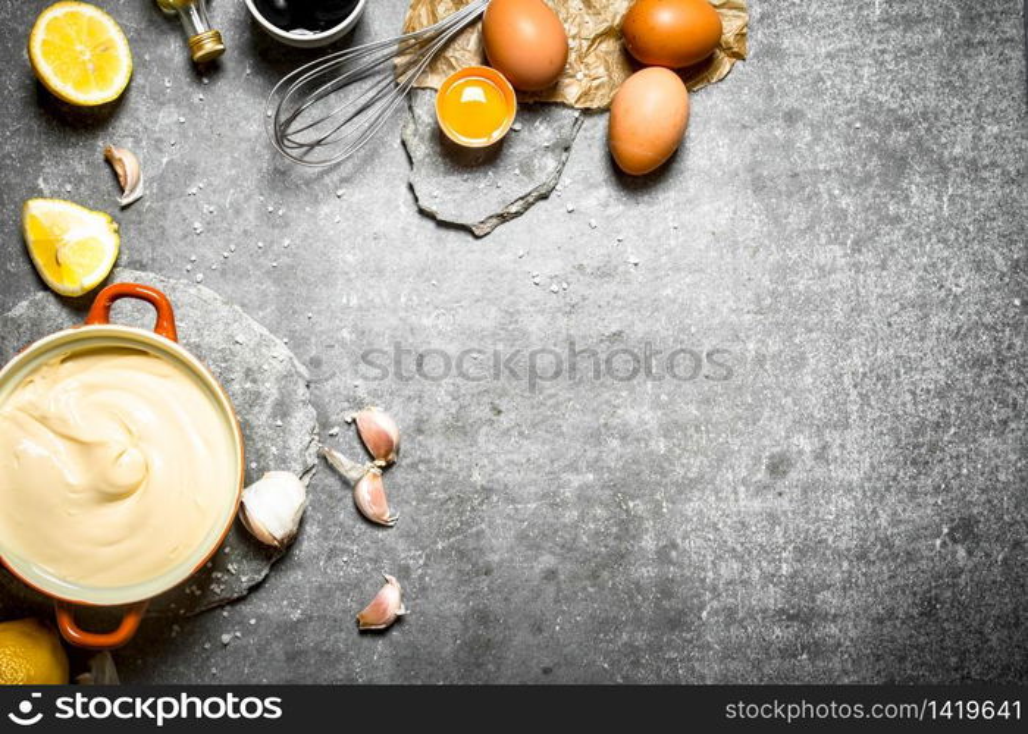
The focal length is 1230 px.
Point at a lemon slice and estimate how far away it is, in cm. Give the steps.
Pixel: (69, 244)
Endpoints: (27, 201), (103, 278)
Apparent size = √((103 - 27)² + (278 - 201)²) = 108 px
Actual size ≈ 5.7 cm
Depth = focal length · actual size / apparent size = 1230 · 5.7 / 108 = 64.9 cm
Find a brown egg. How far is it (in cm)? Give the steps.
Pixel: (648, 119)
Endpoints: (630, 173), (664, 69)
Apparent size = √((664 - 630)² + (173 - 69)²) = 109 px
Actual size ≈ 5.7 cm
Depth = focal length · actual size / apparent size = 1230 · 5.7 / 109 = 64.3 cm
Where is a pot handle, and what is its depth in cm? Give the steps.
Pixel: (99, 637)
Endpoints: (58, 627), (138, 627)
Apparent size = 138 - 58 = 80 px
Actual size ≈ 3.8 cm
Depth = focal length · actual size / apparent size = 1230 · 3.8 / 80 = 58.4 cm
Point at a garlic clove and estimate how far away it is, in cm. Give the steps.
Pixel: (273, 508)
Endpoints: (263, 542), (284, 471)
Apparent size = √((284 - 263)² + (542 - 471)²) = 74 px
Actual size ≈ 3.8 cm
Depth = focal length · actual size / apparent size = 1230 · 3.8 / 74 = 63.2 cm
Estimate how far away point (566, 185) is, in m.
0.672
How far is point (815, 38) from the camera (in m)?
0.679
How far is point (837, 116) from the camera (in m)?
0.679
